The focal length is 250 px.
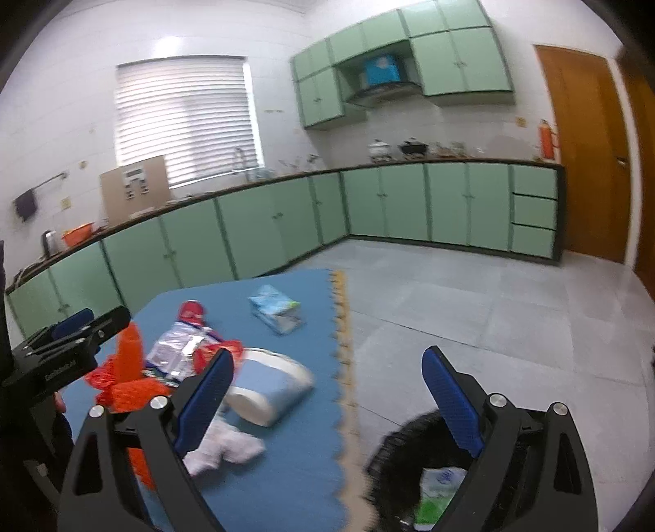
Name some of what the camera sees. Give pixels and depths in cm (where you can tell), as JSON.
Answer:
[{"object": "counter", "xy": [311, 458], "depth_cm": 18.7}, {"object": "silver snack wrapper", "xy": [176, 348], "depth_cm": 31.4}, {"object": "white-and-blue paper cup", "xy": [270, 389], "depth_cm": 23.1}, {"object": "orange bag", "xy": [131, 368], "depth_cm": 20.6}, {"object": "grey tiled floor", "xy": [471, 311], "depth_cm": 116.7}, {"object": "green-and-white wrapper", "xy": [434, 491]}]

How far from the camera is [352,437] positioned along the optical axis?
0.21 metres

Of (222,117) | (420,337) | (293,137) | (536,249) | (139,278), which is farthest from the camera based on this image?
(293,137)

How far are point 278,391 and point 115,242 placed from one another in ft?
5.23

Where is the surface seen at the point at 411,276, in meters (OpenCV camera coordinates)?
(0.574, -0.020, 1.667)

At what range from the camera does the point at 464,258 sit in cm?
178.7

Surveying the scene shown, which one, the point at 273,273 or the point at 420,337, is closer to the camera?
the point at 420,337

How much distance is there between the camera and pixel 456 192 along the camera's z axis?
175.5 centimetres

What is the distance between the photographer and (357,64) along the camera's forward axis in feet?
6.44

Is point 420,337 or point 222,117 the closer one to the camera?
point 420,337

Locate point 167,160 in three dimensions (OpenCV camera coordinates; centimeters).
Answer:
(-139.9, -103.4, 167.9)

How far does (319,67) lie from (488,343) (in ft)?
9.93

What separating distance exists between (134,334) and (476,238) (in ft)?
7.12

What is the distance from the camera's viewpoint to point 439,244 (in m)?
2.06

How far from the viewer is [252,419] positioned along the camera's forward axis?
9.00 inches

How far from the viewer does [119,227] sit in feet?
3.75

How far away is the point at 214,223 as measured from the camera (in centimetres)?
163.9

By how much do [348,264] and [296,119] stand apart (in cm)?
194.5
